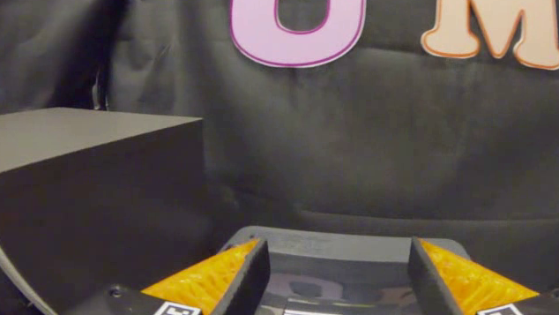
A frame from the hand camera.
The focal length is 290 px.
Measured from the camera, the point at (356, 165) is 519 mm away.
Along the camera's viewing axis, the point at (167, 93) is 600 mm out.
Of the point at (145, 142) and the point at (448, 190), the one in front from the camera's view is the point at (145, 142).
